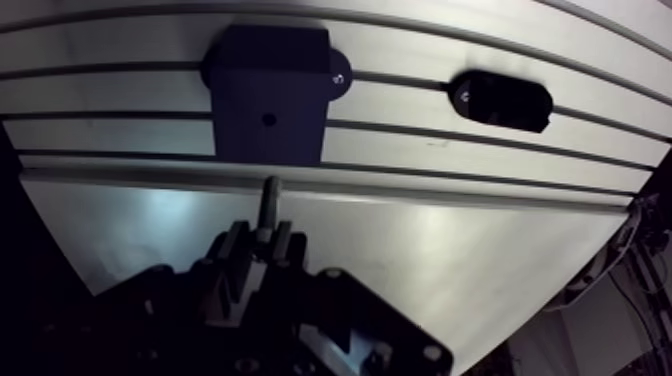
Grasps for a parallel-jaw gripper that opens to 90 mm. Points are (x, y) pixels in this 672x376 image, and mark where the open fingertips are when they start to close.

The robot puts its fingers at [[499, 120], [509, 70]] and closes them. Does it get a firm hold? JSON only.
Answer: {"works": true}

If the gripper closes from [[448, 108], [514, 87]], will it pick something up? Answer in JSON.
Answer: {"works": false, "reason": "slips"}

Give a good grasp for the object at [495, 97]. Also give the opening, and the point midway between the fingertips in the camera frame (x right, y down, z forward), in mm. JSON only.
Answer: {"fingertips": [[492, 129], [507, 58]], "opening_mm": 74, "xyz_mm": [142, -87, 296]}

